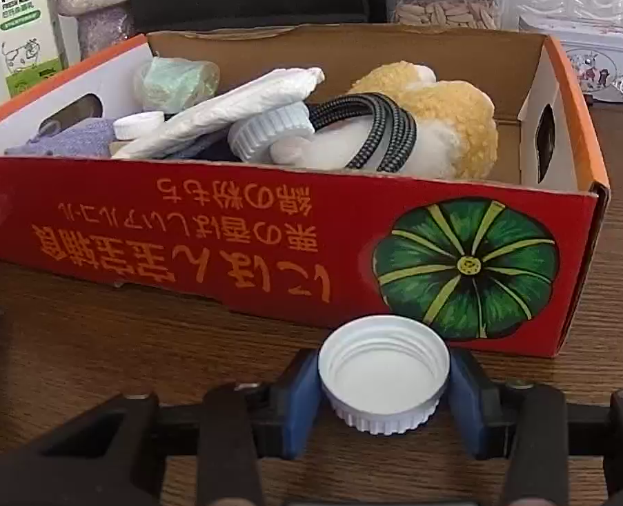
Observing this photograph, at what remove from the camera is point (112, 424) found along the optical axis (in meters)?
0.084

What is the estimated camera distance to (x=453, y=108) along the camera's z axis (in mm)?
231

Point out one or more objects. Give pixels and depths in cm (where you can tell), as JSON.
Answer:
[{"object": "braided black cable", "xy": [377, 136]}, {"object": "white plastic cap", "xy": [384, 381], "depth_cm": 13.5}, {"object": "fluffy yellow plush toy", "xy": [453, 119], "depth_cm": 22.9}]

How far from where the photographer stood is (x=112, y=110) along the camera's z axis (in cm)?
37.0

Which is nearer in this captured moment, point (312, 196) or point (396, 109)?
point (312, 196)

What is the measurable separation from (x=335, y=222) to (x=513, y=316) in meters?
0.068

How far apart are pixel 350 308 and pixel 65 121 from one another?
26.5 cm

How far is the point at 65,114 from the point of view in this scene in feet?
1.076

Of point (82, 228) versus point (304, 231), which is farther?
point (82, 228)

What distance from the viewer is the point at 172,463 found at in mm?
144

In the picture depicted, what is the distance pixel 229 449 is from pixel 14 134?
30.0cm

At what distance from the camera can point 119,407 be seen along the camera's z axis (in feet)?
0.283

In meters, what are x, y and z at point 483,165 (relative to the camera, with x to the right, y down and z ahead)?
(0.085, -0.044, 0.243)

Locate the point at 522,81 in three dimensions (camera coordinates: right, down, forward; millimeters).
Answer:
(144, -120, 321)

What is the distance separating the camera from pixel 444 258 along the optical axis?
0.157 m

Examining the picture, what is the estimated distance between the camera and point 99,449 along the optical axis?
79 mm

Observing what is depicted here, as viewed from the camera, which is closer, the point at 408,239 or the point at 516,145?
the point at 408,239

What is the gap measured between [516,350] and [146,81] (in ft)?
1.009
